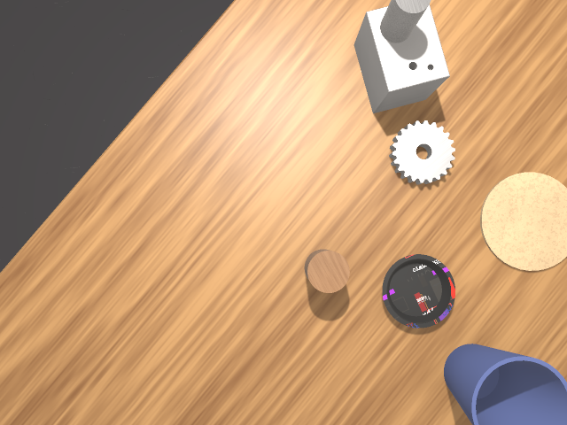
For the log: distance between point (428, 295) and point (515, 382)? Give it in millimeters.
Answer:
approximately 99 mm
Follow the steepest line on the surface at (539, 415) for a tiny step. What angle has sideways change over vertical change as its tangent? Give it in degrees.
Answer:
approximately 7 deg
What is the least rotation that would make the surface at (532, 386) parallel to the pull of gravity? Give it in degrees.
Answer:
approximately 7 deg
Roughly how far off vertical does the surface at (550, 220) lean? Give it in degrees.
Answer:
approximately 90 deg
